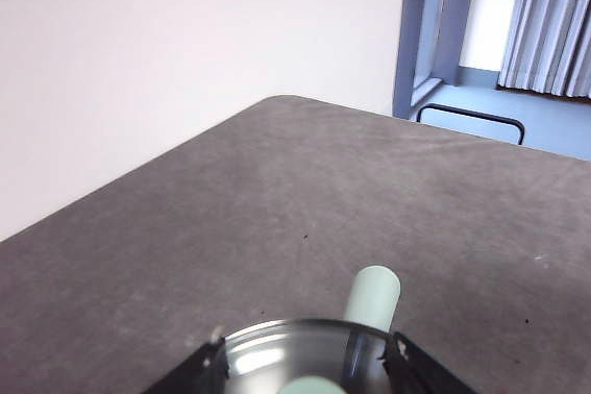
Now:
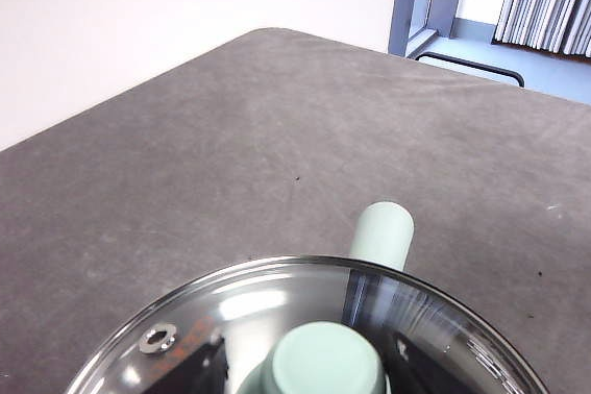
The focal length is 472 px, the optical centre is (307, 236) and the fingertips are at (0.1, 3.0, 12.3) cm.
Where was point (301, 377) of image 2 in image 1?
out of view
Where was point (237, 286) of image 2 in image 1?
[249, 345]
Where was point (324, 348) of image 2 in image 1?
out of view
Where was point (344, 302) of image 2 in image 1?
[344, 356]
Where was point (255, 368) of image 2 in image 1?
out of view
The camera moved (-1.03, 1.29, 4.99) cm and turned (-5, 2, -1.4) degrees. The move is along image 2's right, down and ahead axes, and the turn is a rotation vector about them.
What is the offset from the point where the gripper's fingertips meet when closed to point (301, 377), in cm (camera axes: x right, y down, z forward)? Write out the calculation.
Match in image 1: out of view, so can't triangulate
Depth by eye ≈ 11.2 cm
Right of the camera = (x - centre x) × depth / focal length = (301 - 307) × 11.2 / 472 = -0.1 cm
Down from the camera = (y - centre y) × depth / focal length = (377 - 236) × 11.2 / 472 = 3.3 cm
From the fingertips = (right, down, depth) - fingertips = (-0.1, 3.3, 11.2) - (0.1, 3.0, 12.3) = (-0.2, 0.3, -1.1) cm
Between the fingers? yes
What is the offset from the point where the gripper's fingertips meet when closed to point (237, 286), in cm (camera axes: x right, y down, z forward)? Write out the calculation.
Match in image 1: (249, 345)
Lens distortion: small
Without the rotation = (249, 345) rotated by (5, -2, 1.4) degrees = (231, 301)
Parallax in y = 301 - 286 = 15 px
Pixels from centre = 301 - 236 = 65 px
Depth = (focal length × move down - pixels from centre × move ahead) / parallax = (472 × 1.29 - 65 × 4.99) / 15 = (608.88 - 324.35) / 15 = 284.53 / 15 = 19.0 cm
Right of the camera = (x - centre x) × depth / focal length = (237 - 307) × 19.0 / 472 = -2.8 cm
Down from the camera = (y - centre y) × depth / focal length = (286 - 236) × 19.0 / 472 = 2.0 cm
From the fingertips = (right, down, depth) - fingertips = (-2.8, 2.0, 19.0) - (0.1, 3.0, 12.3) = (-2.9, -1.0, 6.7) cm
Between the fingers? no
